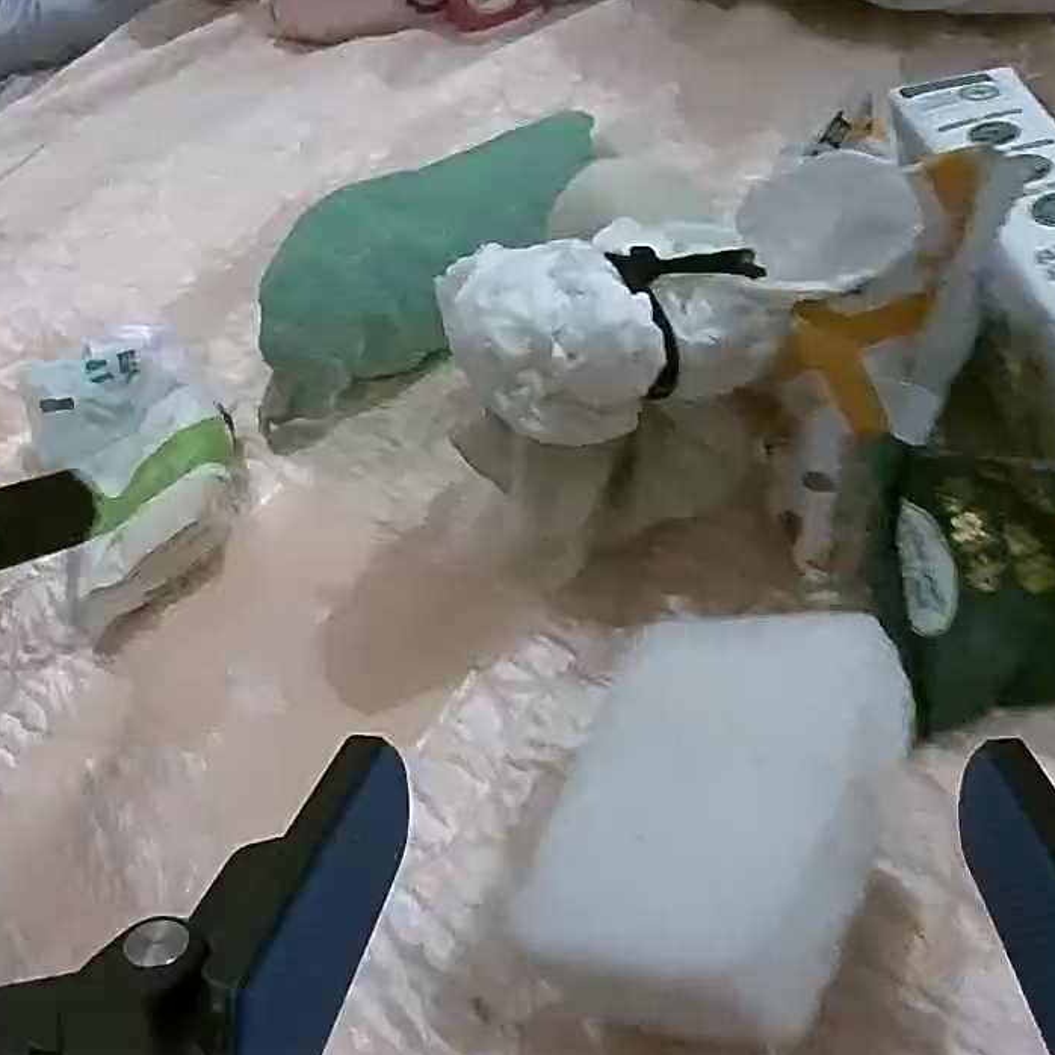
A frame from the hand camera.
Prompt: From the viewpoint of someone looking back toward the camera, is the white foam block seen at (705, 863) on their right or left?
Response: Left.

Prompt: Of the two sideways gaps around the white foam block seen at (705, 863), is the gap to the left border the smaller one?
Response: No.

